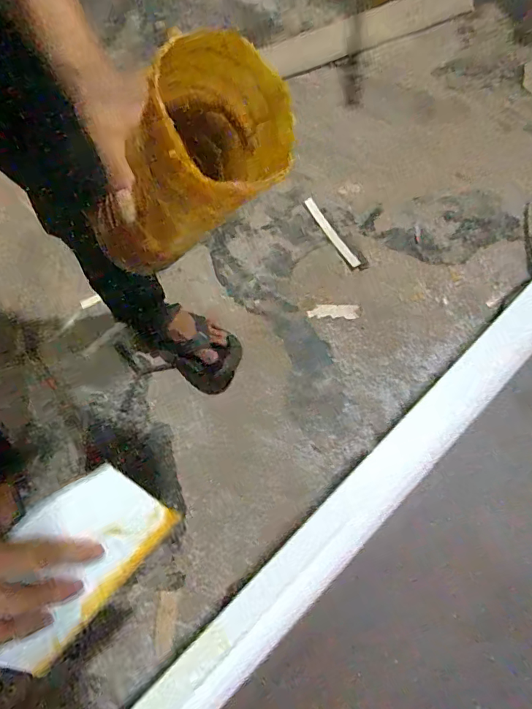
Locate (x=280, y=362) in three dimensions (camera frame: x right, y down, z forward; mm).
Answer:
(31, 18, 958)

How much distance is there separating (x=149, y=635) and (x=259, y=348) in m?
0.558

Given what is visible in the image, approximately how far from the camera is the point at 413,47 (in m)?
1.175

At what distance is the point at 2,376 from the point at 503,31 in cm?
150.3

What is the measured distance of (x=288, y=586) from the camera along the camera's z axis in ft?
1.114

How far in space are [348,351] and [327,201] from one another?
374 mm

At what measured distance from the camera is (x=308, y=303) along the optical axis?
99.7 centimetres

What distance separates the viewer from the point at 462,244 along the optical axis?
1.041m

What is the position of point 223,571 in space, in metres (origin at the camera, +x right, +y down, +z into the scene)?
(-0.076, 0.387, 0.818)

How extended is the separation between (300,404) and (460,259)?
1.631ft

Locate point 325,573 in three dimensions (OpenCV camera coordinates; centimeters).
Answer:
(4.5, 16.4, 34.4)

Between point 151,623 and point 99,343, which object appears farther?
point 99,343

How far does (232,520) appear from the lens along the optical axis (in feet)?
2.794

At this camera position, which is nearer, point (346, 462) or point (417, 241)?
point (346, 462)

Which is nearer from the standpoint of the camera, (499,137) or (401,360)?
(401,360)

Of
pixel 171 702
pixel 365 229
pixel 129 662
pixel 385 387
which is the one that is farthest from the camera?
pixel 365 229

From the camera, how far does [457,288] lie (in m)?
1.010

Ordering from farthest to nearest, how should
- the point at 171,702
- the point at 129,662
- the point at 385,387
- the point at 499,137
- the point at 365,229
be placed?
the point at 499,137
the point at 365,229
the point at 385,387
the point at 129,662
the point at 171,702

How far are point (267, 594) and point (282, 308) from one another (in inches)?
28.32

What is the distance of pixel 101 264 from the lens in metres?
0.776

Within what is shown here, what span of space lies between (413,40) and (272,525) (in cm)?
122.2

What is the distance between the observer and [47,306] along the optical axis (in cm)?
100.7

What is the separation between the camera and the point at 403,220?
1.077 m
